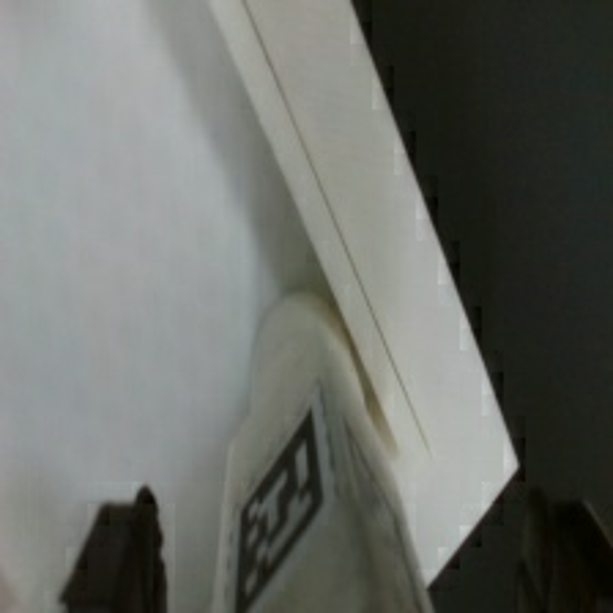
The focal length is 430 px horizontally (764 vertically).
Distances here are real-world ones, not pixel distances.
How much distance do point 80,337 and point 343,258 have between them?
8.4cm

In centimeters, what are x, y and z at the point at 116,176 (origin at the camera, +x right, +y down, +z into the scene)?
(-5.8, -2.1, 12.8)

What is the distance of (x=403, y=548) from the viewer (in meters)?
0.089

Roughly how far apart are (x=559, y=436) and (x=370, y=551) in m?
0.130

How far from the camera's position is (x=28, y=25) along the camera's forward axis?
120 mm

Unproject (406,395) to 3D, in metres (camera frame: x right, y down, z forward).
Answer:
(0.027, 0.015, 0.121)

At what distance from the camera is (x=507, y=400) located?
0.515 ft

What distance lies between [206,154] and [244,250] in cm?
2.0

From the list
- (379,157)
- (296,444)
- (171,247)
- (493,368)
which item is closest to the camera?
(296,444)

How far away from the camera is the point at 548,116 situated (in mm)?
142

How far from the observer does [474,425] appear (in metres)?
0.125

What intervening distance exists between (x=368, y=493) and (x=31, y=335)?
11.1 cm

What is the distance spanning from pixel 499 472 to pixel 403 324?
0.134 feet

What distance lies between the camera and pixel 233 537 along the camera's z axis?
88 millimetres

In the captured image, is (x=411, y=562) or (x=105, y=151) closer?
(x=411, y=562)

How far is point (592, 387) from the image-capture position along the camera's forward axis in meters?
0.160

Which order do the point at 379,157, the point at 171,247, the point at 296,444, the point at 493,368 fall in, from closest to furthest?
1. the point at 296,444
2. the point at 379,157
3. the point at 171,247
4. the point at 493,368

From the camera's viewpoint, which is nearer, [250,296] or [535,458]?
[250,296]

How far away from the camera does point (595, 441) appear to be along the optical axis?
0.164 m

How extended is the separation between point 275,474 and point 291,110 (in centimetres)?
4.9

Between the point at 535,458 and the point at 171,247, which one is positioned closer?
the point at 171,247

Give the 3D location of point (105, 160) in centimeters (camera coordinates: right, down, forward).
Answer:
(-6.0, -2.3, 12.8)

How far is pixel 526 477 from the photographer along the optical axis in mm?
163
